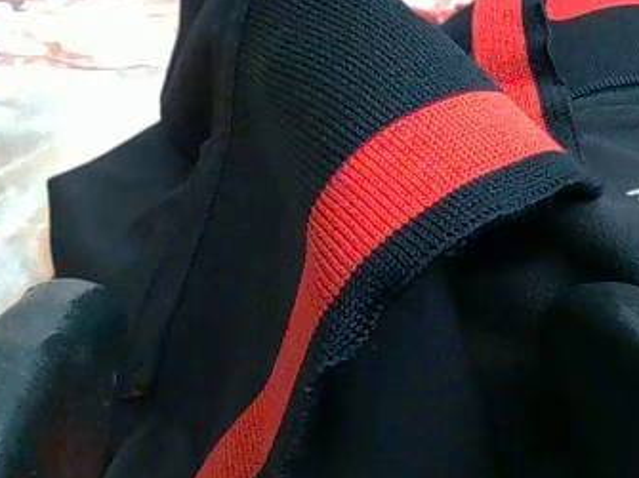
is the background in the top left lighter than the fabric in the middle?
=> yes, it's much lighter
Which is the more distant of the surface at [96, 86] and the surface at [422, 42]?
=> Looks like the surface at [96, 86].
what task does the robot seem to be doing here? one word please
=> folding
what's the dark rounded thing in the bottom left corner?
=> a gripper finger
Need depth of the spot located at [407, 174] from the camera.
=> The spot located at [407, 174] sits about 9.1cm away.
Depth reading at the surface at [281, 465]?
=> About 8.9cm.
